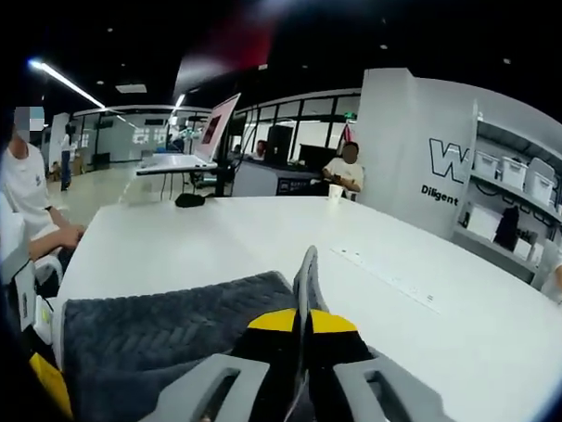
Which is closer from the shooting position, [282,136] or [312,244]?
[312,244]

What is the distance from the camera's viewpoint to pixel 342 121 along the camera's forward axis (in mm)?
3440

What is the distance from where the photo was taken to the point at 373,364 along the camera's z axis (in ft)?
0.152

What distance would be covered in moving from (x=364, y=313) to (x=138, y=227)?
0.502m

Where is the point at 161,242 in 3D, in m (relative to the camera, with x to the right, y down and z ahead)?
(-0.247, 0.061, 0.347)

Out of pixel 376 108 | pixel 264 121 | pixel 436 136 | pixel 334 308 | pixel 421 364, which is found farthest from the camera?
pixel 264 121

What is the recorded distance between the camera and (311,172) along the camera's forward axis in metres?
2.485

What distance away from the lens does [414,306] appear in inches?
9.91

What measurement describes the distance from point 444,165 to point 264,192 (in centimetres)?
235.2

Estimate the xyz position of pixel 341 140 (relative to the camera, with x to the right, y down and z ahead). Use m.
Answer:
(0.849, -1.019, 2.582)

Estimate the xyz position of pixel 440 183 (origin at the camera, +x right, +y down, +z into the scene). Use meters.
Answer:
(1.965, -0.382, 1.820)

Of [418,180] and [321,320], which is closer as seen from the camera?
[321,320]

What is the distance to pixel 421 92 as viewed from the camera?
1798 mm

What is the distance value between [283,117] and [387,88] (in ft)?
10.077

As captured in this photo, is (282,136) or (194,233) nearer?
(194,233)

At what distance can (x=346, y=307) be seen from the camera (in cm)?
25.3

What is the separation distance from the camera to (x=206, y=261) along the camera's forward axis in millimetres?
320

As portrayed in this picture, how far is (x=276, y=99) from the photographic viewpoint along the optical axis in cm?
471.8

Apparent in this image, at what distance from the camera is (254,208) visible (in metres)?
0.661

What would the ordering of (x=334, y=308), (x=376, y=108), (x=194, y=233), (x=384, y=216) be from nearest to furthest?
1. (x=334, y=308)
2. (x=194, y=233)
3. (x=384, y=216)
4. (x=376, y=108)

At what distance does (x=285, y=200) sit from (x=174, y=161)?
1.540 feet

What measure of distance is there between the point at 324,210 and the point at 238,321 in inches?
25.08

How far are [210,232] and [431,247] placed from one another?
722 mm
